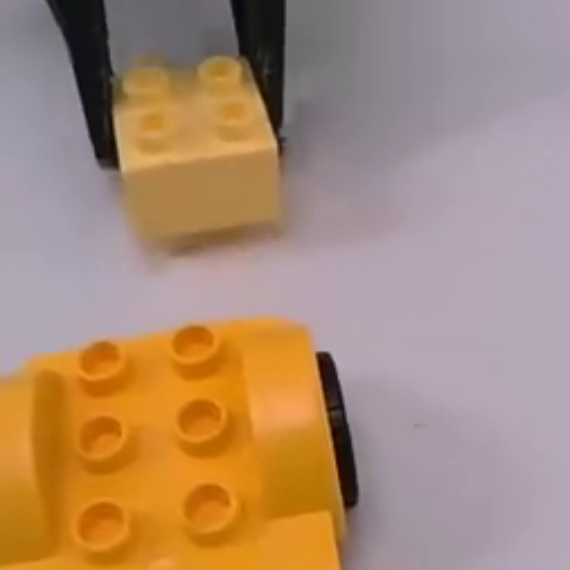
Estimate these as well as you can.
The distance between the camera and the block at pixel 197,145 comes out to 17.8 cm.
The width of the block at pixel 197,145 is 3.2 cm.
